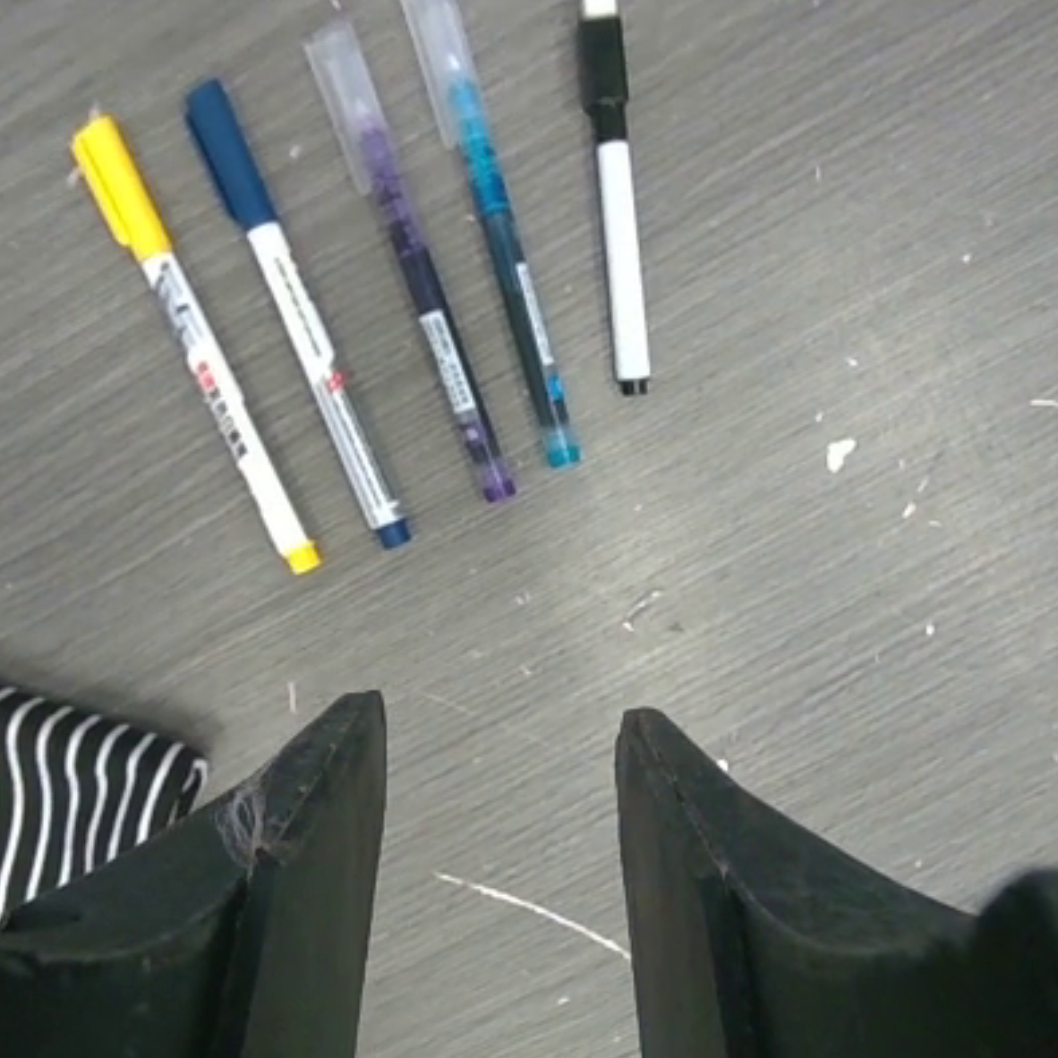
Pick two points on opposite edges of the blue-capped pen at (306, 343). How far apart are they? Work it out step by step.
Actual size ≈ 14.0 cm
Edge pixels: (197, 86), (392, 546)
Size in pixels = √((392 - 197)² + (546 - 86)²) = 500 px
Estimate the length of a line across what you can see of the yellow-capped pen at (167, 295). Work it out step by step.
Actual size ≈ 13.9 cm
Edge pixels: (88, 124), (298, 574)
Size in pixels = √((298 - 88)² + (574 - 124)²) = 497 px
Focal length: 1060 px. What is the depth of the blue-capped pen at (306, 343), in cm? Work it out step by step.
Distance from the camera = focal length × actual size / size in pixels = 1060 × 14.0 / 500 = 29.7 cm
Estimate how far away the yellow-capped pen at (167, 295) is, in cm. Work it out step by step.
Distance from the camera = focal length × actual size / size in pixels = 1060 × 13.9 / 497 = 29.6 cm
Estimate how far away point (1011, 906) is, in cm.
3.7
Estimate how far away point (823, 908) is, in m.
0.074
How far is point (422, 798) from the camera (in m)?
0.336
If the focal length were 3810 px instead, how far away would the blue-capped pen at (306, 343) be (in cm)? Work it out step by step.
Distance from the camera = focal length × actual size / size in pixels = 3810 × 14.0 / 500 = 106.7 cm
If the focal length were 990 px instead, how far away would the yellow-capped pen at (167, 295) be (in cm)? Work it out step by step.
Distance from the camera = focal length × actual size / size in pixels = 990 × 13.9 / 497 = 27.7 cm
